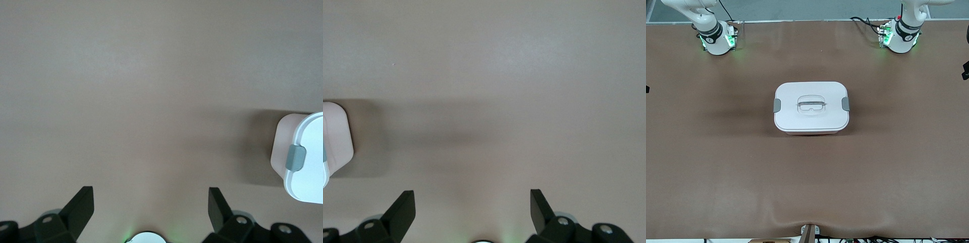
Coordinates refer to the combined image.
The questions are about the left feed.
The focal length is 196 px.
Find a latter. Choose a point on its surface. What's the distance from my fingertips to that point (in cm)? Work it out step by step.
Where the fingertips would meet: at (150, 197), depth ≈ 16.4 cm
Latter: at (295, 157), depth ≈ 47.3 cm
Ahead = object depth - fingertip depth = 47.3 - 16.4 = 30.9 cm
Right of the fingertips ≈ 33.3 cm
Down from the fingertips ≈ 1.9 cm
Total distance = √(ahead² + right² + down²) = √(30.9² + 33.3² + 1.9²) = 45.5 cm
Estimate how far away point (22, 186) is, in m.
0.70
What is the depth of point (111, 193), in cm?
68.7
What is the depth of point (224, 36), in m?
0.57
